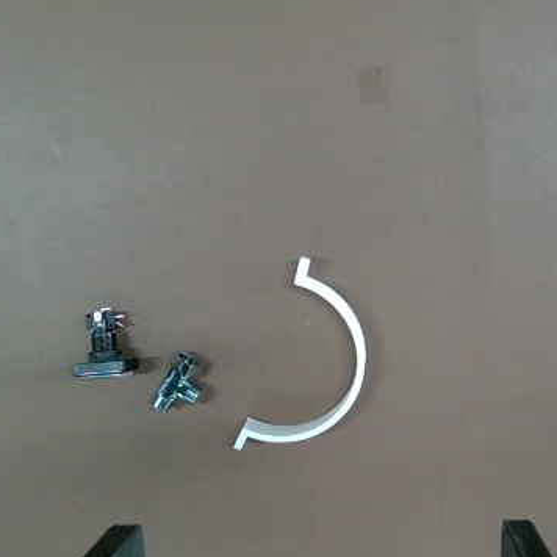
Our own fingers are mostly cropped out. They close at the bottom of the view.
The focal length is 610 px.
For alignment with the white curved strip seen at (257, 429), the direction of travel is left.
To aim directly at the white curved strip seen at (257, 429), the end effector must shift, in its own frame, down.
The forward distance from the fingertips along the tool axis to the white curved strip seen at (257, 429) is 41.4cm.
